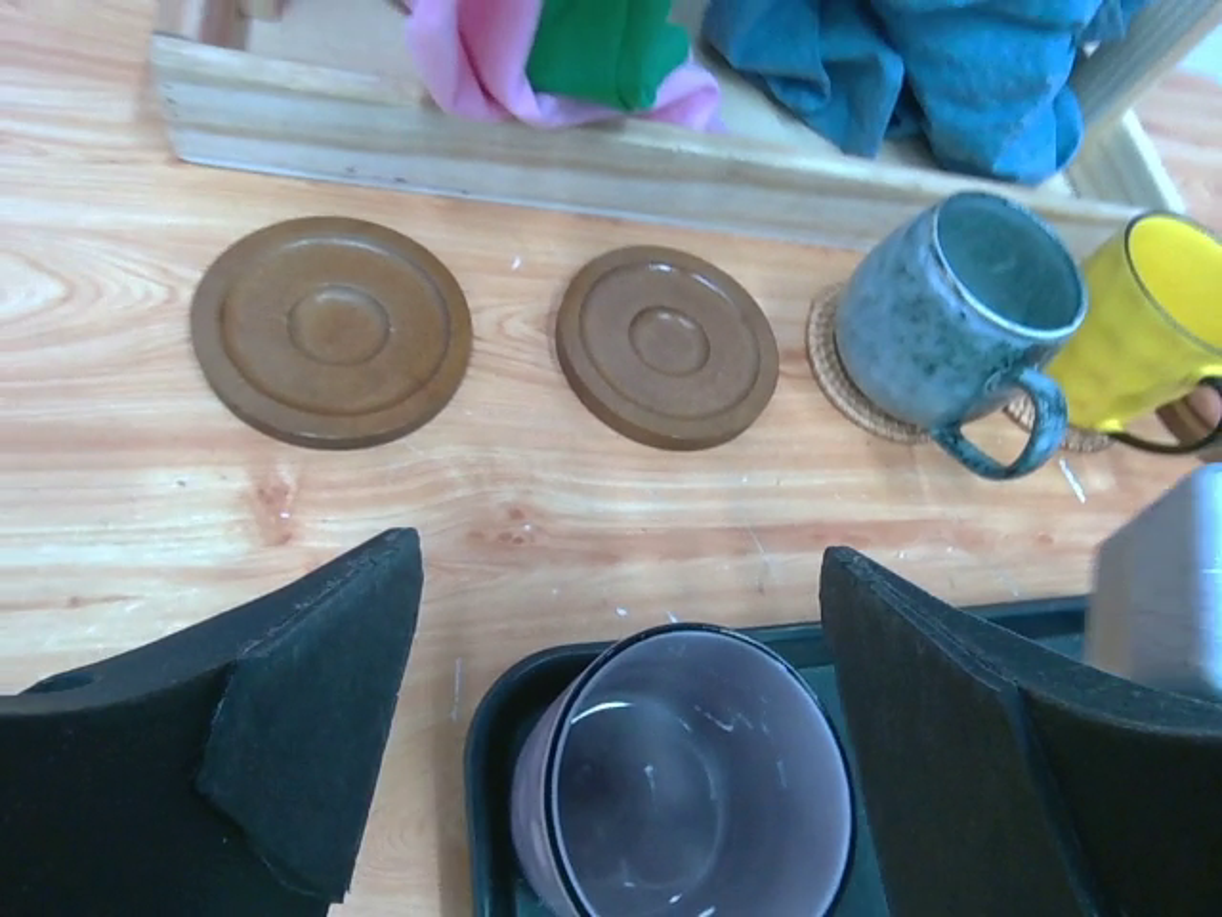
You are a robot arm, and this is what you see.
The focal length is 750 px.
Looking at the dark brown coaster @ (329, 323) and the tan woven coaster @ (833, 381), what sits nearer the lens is the dark brown coaster.
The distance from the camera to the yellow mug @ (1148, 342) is 0.350m.
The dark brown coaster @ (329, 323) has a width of 0.107m.
